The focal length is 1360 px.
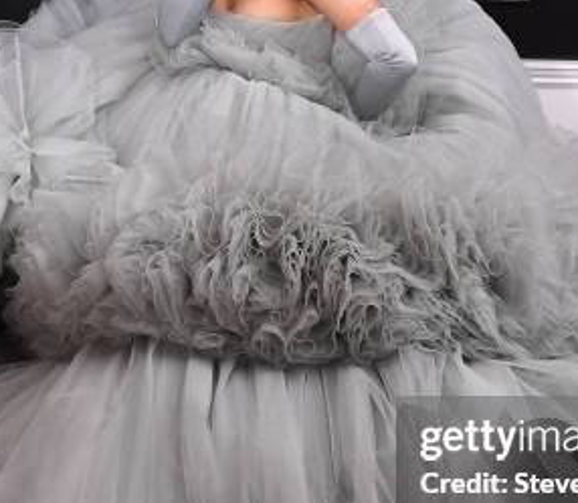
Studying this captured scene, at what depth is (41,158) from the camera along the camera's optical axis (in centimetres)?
208

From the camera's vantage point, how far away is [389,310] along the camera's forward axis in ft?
6.01

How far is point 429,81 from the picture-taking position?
7.57 feet

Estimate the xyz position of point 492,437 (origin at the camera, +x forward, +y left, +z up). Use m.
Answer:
(1.80, -0.27, -0.25)

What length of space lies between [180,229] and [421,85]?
636mm

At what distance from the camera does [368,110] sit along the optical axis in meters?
2.22

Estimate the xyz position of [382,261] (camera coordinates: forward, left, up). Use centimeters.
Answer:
(187, -13, -1)

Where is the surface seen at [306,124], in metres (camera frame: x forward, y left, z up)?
(2.12, -0.03, 0.20)

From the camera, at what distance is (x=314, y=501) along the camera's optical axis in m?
1.73

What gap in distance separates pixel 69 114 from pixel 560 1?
1433mm

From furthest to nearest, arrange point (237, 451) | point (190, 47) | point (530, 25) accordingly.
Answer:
point (530, 25)
point (190, 47)
point (237, 451)

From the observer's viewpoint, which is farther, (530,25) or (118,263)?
(530,25)

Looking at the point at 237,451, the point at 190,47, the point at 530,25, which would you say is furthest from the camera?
the point at 530,25

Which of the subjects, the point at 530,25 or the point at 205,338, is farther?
the point at 530,25

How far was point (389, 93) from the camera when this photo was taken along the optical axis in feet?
7.16

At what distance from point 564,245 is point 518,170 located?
0.14 m

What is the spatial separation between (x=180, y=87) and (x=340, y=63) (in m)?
0.26

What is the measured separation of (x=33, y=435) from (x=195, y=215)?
37 centimetres

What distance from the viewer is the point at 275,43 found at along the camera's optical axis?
224 cm

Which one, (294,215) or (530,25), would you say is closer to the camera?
(294,215)

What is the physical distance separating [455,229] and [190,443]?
0.49 metres

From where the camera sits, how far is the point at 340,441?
1789mm

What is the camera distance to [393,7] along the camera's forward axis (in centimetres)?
238
